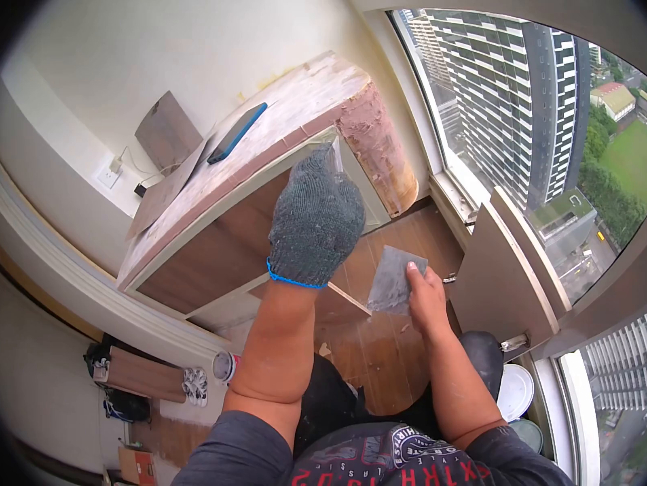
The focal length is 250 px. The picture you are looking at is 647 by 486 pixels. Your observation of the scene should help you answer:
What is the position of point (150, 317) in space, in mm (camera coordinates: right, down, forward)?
(-903, 377, 1012)

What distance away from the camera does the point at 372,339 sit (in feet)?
3.088

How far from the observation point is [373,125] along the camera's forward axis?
0.323 meters

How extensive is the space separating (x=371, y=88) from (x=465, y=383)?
0.468 meters

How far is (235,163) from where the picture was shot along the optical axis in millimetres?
367

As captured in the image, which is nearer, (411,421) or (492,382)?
(492,382)

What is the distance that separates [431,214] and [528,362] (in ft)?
2.651

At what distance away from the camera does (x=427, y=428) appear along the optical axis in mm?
366

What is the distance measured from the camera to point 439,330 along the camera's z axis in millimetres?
338

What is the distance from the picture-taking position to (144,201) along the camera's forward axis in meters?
0.631

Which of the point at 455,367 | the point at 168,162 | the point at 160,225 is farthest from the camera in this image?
the point at 168,162

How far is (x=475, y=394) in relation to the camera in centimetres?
28.1

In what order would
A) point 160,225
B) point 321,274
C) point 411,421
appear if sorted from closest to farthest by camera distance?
point 321,274 < point 411,421 < point 160,225

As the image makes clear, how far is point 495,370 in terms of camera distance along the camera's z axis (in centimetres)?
33.7

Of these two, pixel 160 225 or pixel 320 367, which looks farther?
pixel 320 367

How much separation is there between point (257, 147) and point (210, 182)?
11.0 centimetres

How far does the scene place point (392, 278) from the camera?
43.1 centimetres

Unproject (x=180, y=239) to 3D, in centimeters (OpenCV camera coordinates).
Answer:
(-27.8, -0.8, 42.5)

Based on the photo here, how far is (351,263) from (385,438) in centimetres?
91.3

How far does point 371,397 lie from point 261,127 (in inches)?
37.20

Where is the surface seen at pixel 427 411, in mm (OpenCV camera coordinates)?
(213, 357, 400)

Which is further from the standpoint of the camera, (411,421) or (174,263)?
(174,263)

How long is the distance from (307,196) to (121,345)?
182.6cm
